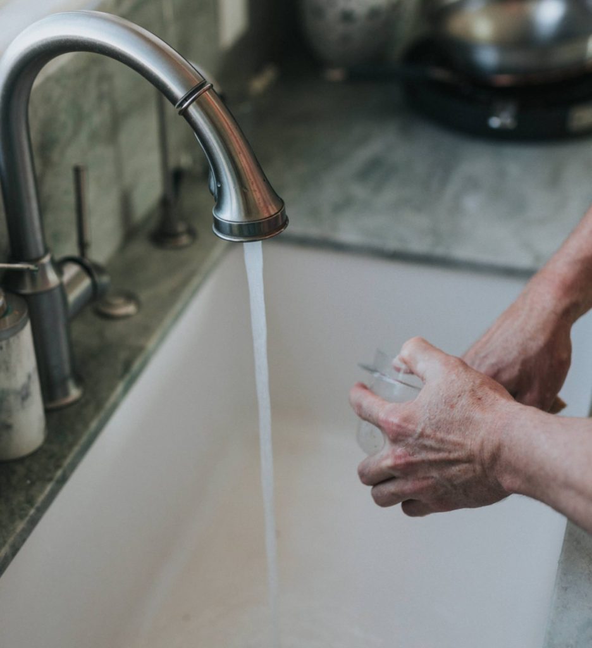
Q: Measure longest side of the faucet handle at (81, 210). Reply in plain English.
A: Estimated 0.07 metres.
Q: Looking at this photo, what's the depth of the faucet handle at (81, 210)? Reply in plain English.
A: The faucet handle at (81, 210) sits about 1.06 metres away.
